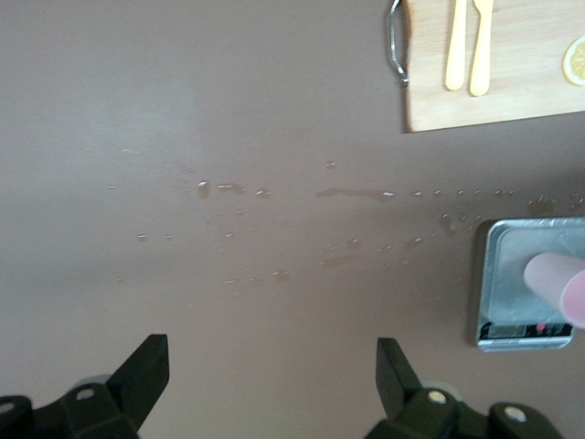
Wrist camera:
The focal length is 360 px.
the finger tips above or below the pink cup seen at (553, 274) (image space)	Below
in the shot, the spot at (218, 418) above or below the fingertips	Below
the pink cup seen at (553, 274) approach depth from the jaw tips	27 cm
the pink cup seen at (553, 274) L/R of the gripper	Right
